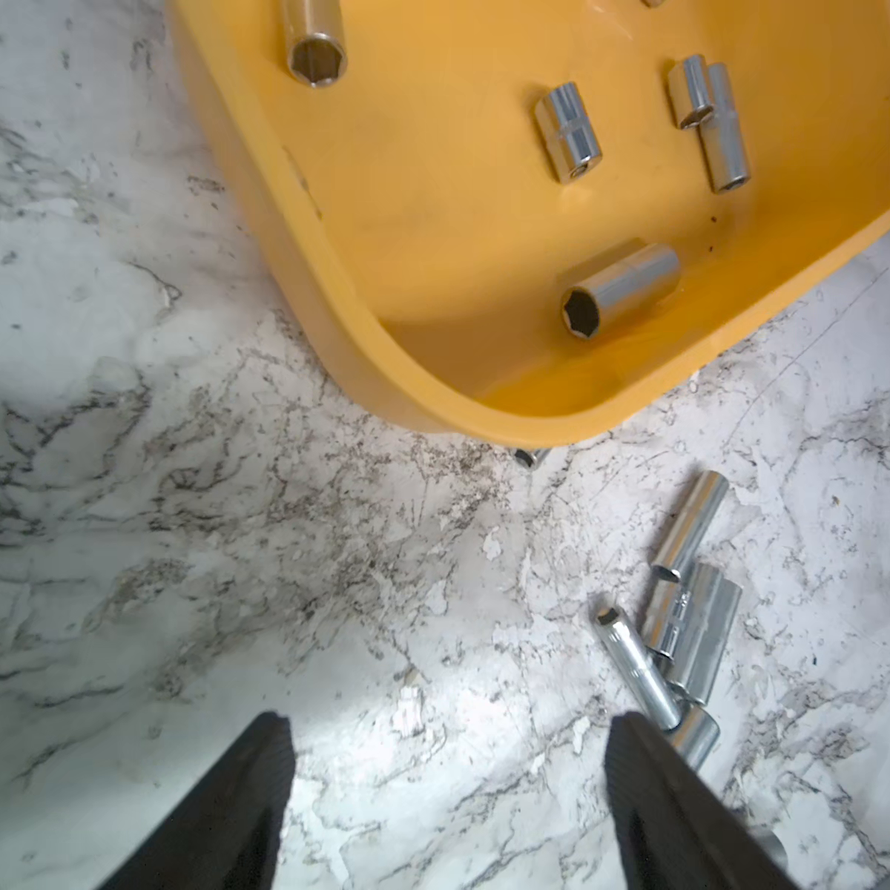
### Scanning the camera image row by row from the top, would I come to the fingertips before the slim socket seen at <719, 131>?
No.

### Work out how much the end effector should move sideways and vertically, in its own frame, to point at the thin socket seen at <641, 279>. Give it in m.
Go 0.071 m to the right and 0.060 m up.

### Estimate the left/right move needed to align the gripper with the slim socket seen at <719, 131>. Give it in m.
0.119 m to the right.

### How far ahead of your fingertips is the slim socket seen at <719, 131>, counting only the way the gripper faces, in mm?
182 mm ahead.

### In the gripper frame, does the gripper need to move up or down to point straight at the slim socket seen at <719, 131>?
In gripper coordinates, the vertical direction toward the slim socket seen at <719, 131> is up.

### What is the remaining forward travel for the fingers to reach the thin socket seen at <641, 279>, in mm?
Estimated 118 mm.

